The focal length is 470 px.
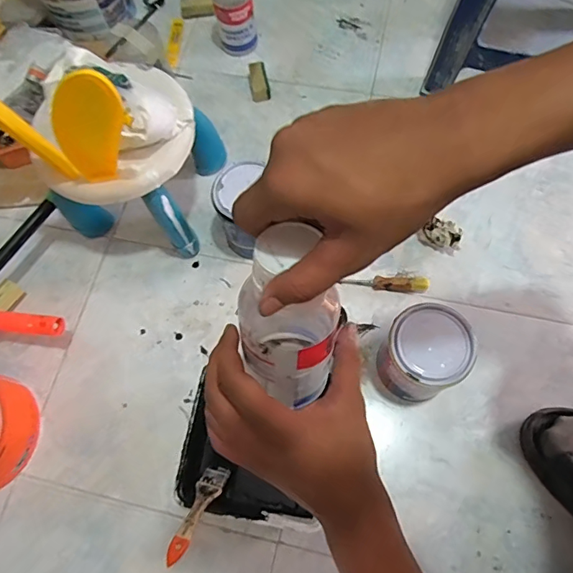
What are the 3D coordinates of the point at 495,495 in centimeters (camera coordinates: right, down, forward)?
(28.2, 28.2, 63.3)

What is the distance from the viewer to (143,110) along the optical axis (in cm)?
57.6

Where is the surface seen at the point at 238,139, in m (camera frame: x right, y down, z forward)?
(-0.088, -0.267, 0.854)

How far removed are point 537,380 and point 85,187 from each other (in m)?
0.68

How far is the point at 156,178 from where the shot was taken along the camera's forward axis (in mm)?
619

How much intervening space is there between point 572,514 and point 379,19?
2.994 ft

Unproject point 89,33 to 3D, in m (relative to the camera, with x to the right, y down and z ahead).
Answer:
(-0.395, -0.506, 0.941)

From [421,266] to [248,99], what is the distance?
457 millimetres

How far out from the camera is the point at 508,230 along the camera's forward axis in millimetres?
760

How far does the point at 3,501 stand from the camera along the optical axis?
0.67 m

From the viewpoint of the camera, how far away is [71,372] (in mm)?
723

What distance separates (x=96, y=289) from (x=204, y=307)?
185mm

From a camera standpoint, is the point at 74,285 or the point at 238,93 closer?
the point at 74,285

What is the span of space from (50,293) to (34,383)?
0.14m

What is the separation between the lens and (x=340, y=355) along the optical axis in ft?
1.23

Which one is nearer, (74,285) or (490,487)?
(490,487)

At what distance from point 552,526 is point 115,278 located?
2.406 feet

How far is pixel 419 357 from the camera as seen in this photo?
581 millimetres

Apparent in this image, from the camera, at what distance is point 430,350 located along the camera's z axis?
0.58 meters

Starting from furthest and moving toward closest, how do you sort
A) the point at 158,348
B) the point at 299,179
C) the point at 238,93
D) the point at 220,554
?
the point at 238,93 → the point at 158,348 → the point at 220,554 → the point at 299,179

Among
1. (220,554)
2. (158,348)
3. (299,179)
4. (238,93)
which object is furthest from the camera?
(238,93)

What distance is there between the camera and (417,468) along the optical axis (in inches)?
25.62

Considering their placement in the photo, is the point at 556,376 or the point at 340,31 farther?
the point at 340,31
